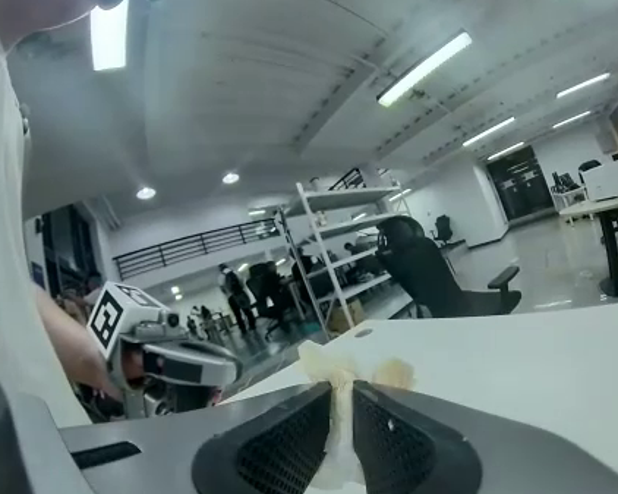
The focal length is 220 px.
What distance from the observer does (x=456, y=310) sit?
888 millimetres

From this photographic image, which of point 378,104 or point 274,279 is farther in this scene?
point 274,279

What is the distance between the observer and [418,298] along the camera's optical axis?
1.086 metres

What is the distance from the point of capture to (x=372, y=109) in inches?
117.20

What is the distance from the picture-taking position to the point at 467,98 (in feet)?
9.114

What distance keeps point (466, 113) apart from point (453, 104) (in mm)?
700

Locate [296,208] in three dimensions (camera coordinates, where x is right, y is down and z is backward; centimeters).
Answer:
(-16.0, -48.3, -282.8)

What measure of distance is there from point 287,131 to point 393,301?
9.644 ft

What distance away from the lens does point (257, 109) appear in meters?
2.508

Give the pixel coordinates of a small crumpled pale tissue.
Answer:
(350, 370)

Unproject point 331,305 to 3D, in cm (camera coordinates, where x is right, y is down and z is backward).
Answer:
(25.7, 67.7, -248.9)

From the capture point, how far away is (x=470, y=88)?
266.7 centimetres

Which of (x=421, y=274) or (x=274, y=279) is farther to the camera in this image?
(x=274, y=279)

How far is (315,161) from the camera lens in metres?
4.087

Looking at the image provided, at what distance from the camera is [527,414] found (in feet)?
0.389

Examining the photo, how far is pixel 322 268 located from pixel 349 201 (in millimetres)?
1308

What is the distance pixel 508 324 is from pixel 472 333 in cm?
7.1

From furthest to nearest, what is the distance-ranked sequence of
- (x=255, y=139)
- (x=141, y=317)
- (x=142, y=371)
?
(x=255, y=139)
(x=141, y=317)
(x=142, y=371)
